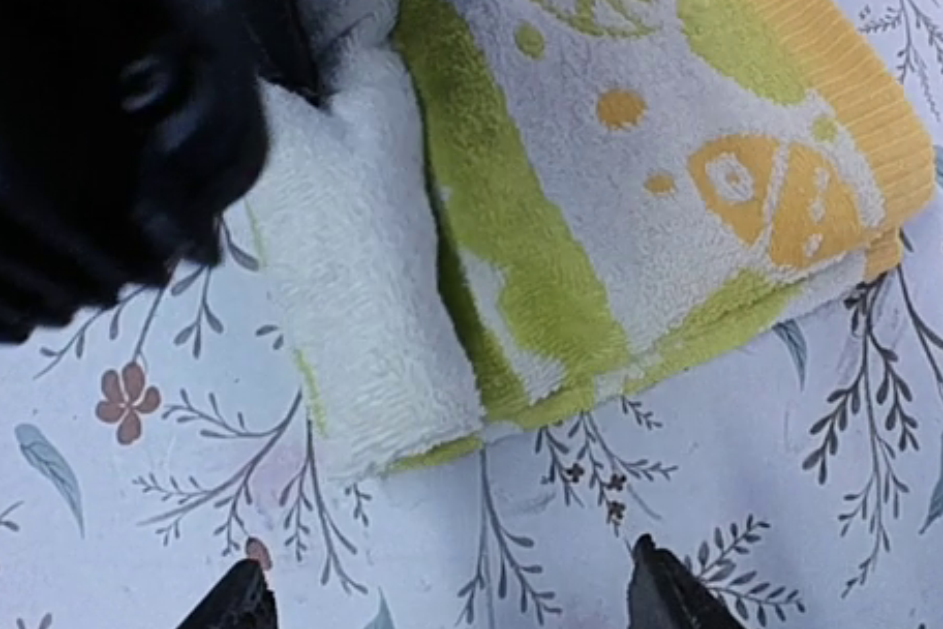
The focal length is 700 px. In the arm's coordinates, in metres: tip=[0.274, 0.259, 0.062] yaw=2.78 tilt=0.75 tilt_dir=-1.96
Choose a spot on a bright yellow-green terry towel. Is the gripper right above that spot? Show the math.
Bright yellow-green terry towel: pixel (677, 156)
Going straight down, the gripper lands at: (446, 540)
Offset right in the image: about 0.052 m
Offset up in the image: about 0.081 m
Image right, in the arm's axes = (cos(yaw), sin(yaw)) = (cos(2.78), sin(2.78)) = (-0.935, 0.354)
Image up, in the arm's axes = (-sin(yaw), cos(yaw)) = (-0.354, -0.935)
Move = offset right * image right + offset up * image up = 0.052 * (-0.935, 0.354) + 0.081 * (-0.354, -0.935) = (-0.077, -0.057) m
Target = tip + move = (0.274, 0.259) + (-0.077, -0.057) = (0.197, 0.202) m
Distance to move = sqrt((-0.077)^2 + (-0.057)^2) = 0.096 m
Lined up (within 0.02 m)? 0.096 >= 0.02, so no
